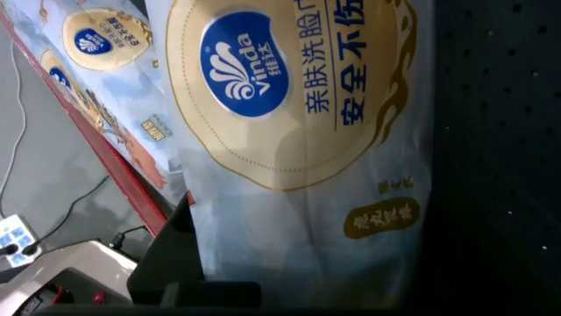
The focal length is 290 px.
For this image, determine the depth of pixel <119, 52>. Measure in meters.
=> 0.202
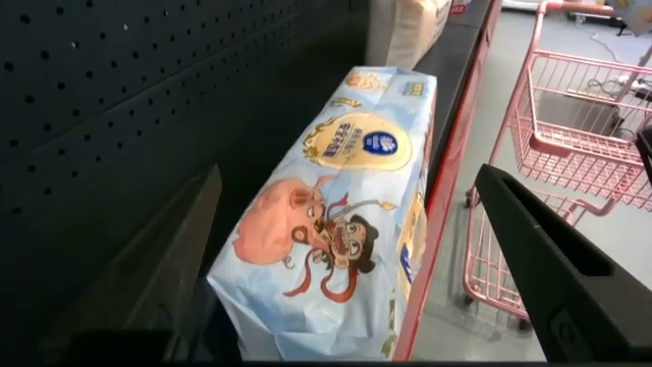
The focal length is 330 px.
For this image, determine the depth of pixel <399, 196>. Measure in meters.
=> 0.153
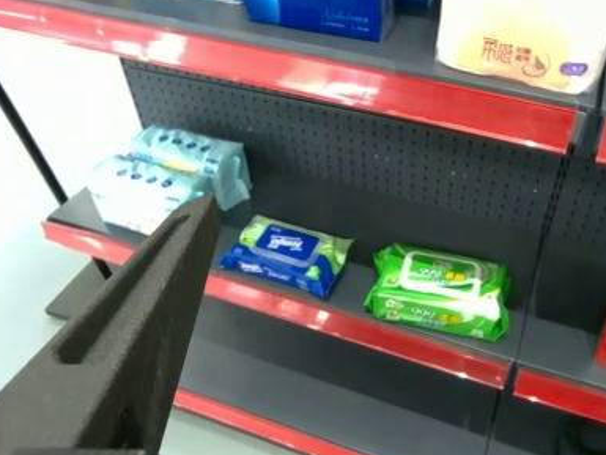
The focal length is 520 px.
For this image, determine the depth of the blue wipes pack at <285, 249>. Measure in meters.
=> 0.779
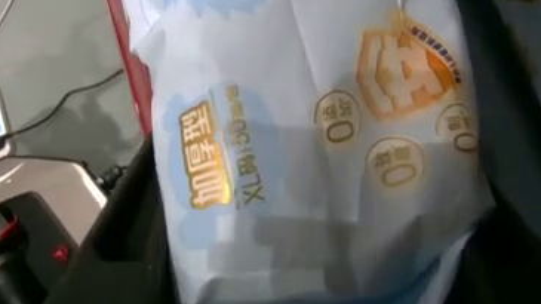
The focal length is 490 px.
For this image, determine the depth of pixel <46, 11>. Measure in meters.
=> 1.163
